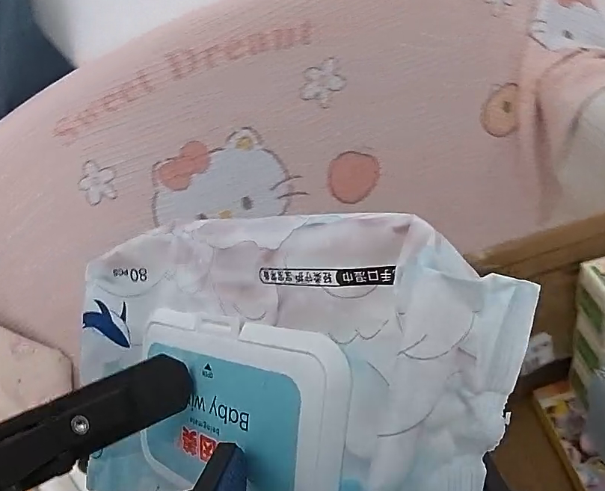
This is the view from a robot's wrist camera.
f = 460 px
straight-line distance the surface at (186, 187) to the surface at (350, 30)	0.262 m
the surface at (350, 30) distance to camera	0.484 m
distance from camera to the surface at (186, 187)	0.537 m
lens-to-surface at (285, 273) distance	0.115 m
camera-nearest of the surface at (215, 87) and the surface at (245, 379)	The surface at (245, 379)
distance from camera to the surface at (560, 63)	0.465 m
depth of the surface at (292, 181)	0.544 m
